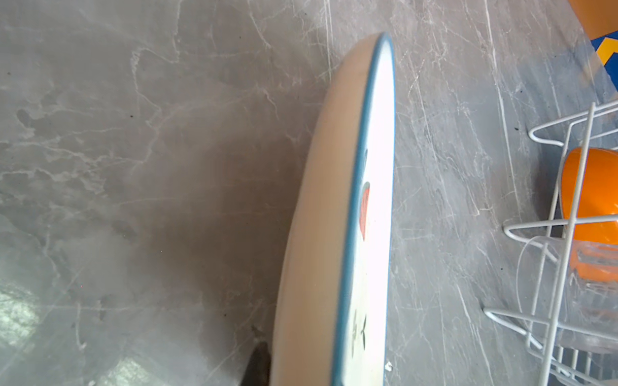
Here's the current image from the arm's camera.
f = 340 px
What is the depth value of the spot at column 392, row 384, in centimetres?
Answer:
It's 25.0 cm away.
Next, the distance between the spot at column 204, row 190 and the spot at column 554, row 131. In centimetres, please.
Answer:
approx 41.6 cm
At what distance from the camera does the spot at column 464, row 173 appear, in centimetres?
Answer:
Its depth is about 31.2 cm.
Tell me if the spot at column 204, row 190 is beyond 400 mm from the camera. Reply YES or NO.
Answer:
NO
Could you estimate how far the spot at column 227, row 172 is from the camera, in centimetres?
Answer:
19.3 cm from the camera.
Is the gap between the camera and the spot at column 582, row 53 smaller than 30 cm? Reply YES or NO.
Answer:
NO
